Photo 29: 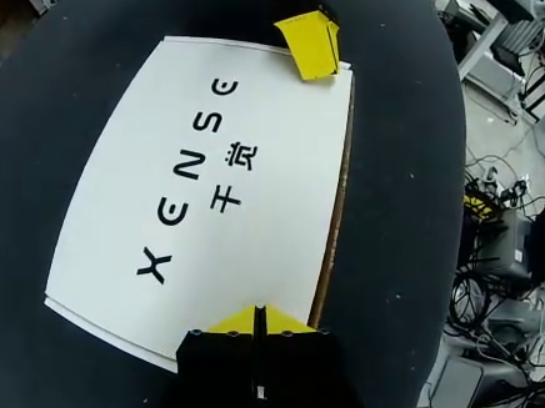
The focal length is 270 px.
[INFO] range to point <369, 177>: 170 millimetres.
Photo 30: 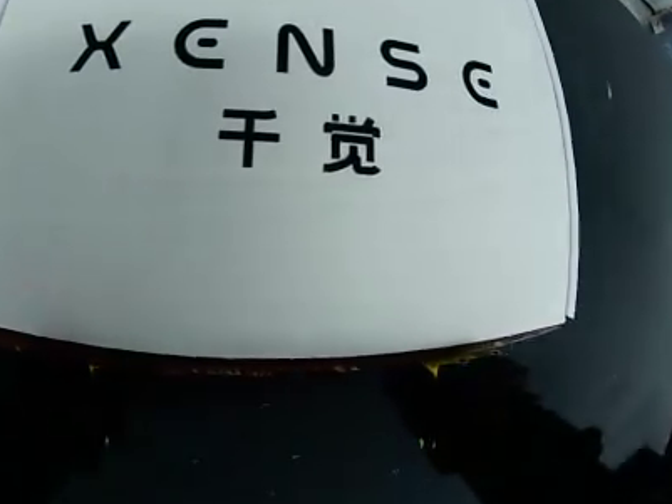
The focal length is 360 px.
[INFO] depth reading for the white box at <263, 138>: 71 millimetres.
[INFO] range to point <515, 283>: 91 millimetres.
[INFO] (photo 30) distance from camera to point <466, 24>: 87 millimetres.
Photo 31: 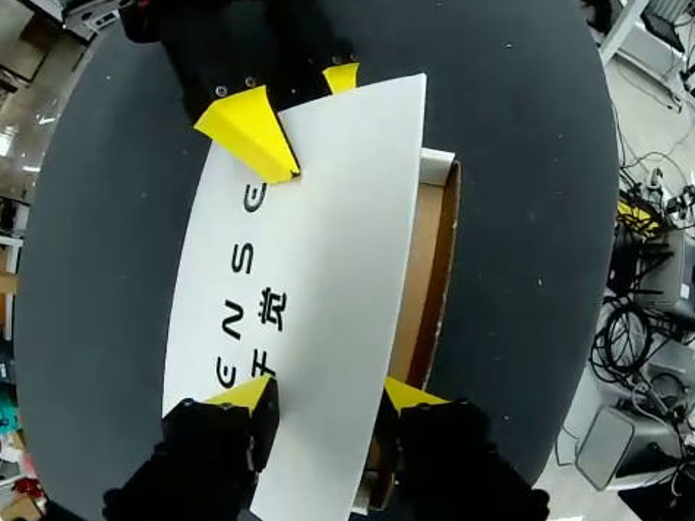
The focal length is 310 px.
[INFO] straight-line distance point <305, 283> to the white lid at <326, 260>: 11 millimetres.
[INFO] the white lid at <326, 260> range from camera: 100 millimetres.
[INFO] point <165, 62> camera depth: 239 millimetres.
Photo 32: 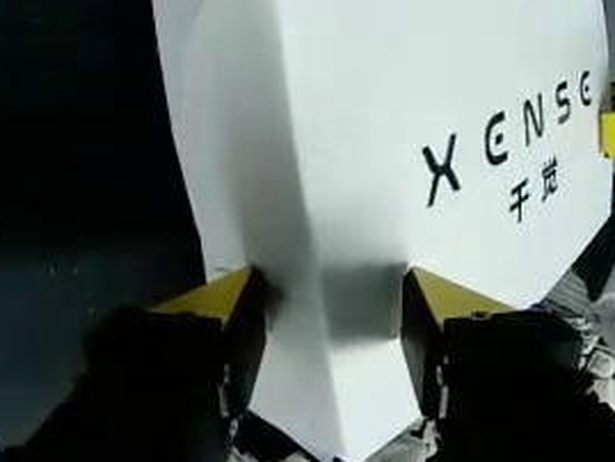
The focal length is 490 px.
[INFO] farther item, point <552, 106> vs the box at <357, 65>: Point <552, 106>.
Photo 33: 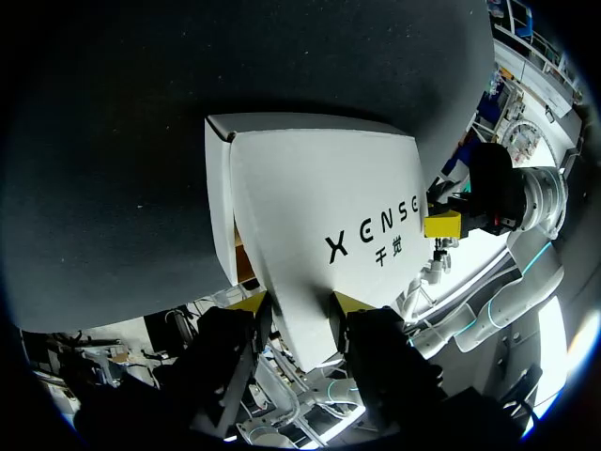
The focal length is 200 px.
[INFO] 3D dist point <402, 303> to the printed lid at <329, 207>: 1647 millimetres.
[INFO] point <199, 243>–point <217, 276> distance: 77 millimetres.
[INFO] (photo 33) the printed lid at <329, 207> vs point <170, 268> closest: The printed lid at <329, 207>.
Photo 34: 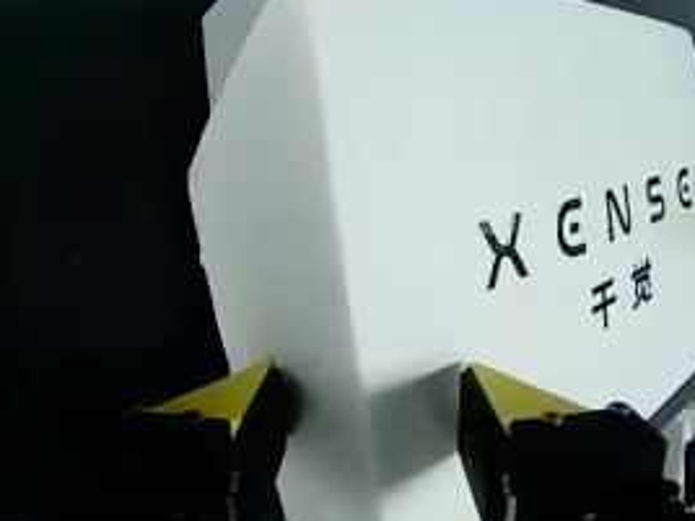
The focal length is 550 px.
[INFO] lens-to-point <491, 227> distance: 117 millimetres.
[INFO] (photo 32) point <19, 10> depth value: 91 millimetres.
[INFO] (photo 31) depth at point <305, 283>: 103 millimetres.
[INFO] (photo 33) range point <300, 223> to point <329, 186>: 28 millimetres.
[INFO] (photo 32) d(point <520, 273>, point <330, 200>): 98 millimetres.
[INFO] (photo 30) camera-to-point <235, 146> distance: 69 millimetres.
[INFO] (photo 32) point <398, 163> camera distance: 104 millimetres.
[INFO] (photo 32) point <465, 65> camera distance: 111 millimetres.
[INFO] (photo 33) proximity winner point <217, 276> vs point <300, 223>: Point <300, 223>.
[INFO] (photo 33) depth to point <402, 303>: 1377 millimetres.
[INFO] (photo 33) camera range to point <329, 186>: 113 millimetres.
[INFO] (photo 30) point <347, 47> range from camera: 76 millimetres.
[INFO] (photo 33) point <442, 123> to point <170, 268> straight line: 495 millimetres.
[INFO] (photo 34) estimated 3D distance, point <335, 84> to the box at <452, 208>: 36 millimetres.
